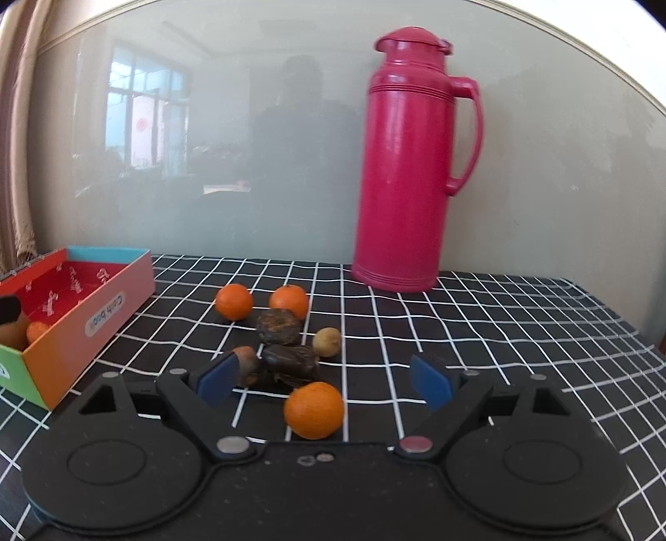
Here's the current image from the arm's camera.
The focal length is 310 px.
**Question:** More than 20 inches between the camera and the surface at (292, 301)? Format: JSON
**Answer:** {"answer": false}

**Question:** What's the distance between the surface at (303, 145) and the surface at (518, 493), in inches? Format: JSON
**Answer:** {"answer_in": 20.0}

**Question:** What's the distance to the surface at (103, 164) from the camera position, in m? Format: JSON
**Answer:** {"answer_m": 0.474}

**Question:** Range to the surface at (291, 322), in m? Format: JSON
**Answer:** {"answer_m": 0.285}

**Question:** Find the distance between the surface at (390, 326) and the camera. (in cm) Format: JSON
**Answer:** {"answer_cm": 33.2}

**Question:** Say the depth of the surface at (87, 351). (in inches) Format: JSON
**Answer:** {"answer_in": 8.5}

